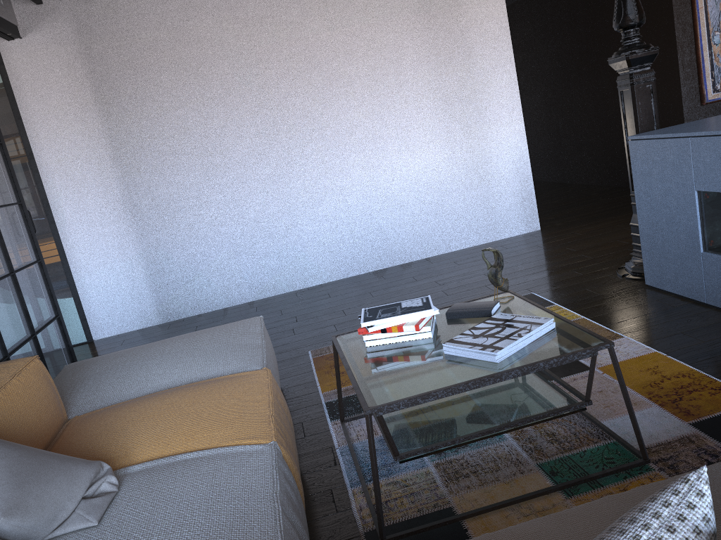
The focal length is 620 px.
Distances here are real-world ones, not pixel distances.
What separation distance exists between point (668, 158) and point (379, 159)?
2.61m

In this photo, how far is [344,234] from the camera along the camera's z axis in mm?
5312

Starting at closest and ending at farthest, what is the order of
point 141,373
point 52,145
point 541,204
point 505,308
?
1. point 505,308
2. point 141,373
3. point 52,145
4. point 541,204

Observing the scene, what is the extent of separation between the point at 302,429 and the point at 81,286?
3157mm

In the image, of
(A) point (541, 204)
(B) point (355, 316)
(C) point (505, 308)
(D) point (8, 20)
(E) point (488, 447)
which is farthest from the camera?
(A) point (541, 204)

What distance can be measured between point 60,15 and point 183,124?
1154mm

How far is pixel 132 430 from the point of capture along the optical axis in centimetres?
194

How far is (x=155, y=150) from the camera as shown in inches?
194

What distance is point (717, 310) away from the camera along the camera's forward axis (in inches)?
116

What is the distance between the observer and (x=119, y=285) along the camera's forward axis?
5.07 m

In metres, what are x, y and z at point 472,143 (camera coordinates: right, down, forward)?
(0.96, -1.12, 5.36)

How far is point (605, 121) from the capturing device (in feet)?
22.5

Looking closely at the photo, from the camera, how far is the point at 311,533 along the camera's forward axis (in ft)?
6.33

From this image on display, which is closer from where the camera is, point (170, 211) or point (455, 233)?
point (170, 211)

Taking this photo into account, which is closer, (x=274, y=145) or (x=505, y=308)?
(x=505, y=308)

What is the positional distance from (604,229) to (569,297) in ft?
5.72

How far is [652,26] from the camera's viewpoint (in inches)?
227

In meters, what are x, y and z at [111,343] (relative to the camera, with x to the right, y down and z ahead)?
(-1.95, 0.54, 4.89)

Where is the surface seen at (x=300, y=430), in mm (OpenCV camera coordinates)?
(-255, 666, 2650)

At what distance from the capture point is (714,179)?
9.06ft

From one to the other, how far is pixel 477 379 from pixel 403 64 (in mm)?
3929

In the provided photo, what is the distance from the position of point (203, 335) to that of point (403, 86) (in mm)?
3077
